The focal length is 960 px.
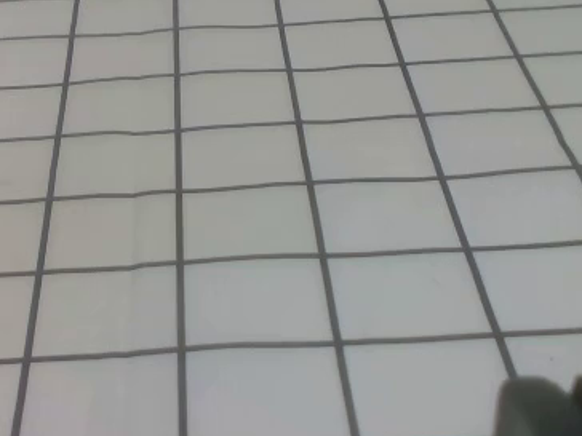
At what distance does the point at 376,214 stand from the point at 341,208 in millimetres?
12

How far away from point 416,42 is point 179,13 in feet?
0.359

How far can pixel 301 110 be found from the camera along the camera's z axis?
39.2 cm

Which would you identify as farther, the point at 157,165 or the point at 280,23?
the point at 280,23

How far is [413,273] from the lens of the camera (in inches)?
12.58

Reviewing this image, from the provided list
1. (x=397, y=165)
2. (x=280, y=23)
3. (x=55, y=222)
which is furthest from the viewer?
(x=280, y=23)

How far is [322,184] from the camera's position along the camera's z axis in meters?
0.355

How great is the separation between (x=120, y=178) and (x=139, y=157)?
0.046ft

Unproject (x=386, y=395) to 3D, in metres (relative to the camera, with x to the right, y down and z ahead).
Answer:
(0.027, 0.051, 0.280)

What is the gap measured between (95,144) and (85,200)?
0.035m

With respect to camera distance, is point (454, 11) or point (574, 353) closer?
point (574, 353)

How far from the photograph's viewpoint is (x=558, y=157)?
368 mm

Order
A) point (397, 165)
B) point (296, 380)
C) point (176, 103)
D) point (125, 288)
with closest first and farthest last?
point (296, 380), point (125, 288), point (397, 165), point (176, 103)

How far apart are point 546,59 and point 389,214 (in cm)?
12.3

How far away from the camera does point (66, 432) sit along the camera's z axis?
0.267 metres

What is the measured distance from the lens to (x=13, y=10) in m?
0.458

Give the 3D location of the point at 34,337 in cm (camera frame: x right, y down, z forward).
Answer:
(-8.0, 3.8, 29.5)

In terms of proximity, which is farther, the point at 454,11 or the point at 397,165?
the point at 454,11

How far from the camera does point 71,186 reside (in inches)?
13.94

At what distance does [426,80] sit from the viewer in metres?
0.408

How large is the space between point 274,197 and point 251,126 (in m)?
0.045

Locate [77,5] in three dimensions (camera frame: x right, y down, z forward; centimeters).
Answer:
(-10.2, -10.2, 46.1)

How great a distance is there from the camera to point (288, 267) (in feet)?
1.053
